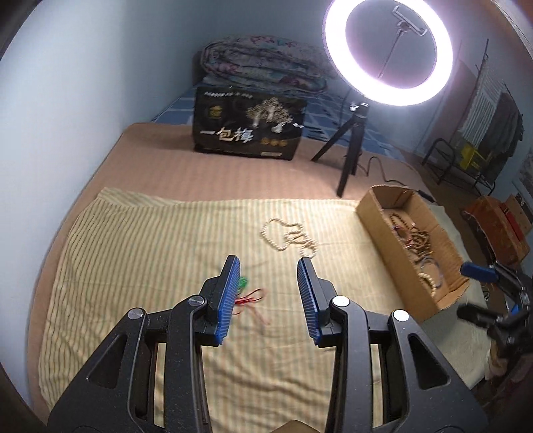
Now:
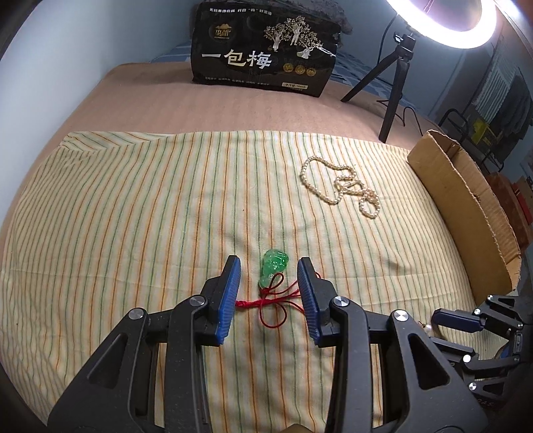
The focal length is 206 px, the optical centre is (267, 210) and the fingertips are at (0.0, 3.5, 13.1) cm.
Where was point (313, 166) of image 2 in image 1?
[272, 224]
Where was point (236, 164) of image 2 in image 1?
[222, 225]
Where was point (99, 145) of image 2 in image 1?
[131, 203]
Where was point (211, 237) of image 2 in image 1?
[206, 268]
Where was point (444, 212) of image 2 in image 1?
[381, 250]
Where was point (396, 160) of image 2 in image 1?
[345, 212]
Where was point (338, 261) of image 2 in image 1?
[278, 284]
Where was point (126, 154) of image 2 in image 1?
[153, 213]
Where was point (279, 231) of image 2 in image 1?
[244, 267]
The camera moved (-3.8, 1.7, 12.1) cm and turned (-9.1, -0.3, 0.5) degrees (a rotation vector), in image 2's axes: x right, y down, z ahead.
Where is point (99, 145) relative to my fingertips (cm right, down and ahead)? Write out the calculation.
Match in image 1: (131, 203)
Lens distortion: too large to triangulate
Depth by eye ≈ 16.3 cm
Right of the camera ≈ -18.7 cm
Down from the camera ≈ -7.3 cm
Offset = (right, down, depth) − fingertips = (-18.7, -7.3, 16.3) − (0.0, 3.5, 13.1) = (-18.7, -10.8, 3.2) cm
Between the fingers? no
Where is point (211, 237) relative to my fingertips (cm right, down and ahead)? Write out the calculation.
Match in image 1: (206, 268)
Lens distortion: small
With the camera's turn undone = (206, 268) rotated by (9.1, 0.3, -0.5) degrees = (209, 234)
Disparity in y = 234 − 237 = -3 px, too small to triangulate
Depth by eye ≈ 13.8 cm
Right of the camera ≈ -3.9 cm
Down from the camera ≈ 1.9 cm
Offset = (right, down, depth) − fingertips = (-3.9, 1.9, 13.8) − (0.0, 3.5, 13.1) = (-3.9, -1.6, 0.7) cm
Between the fingers? maybe
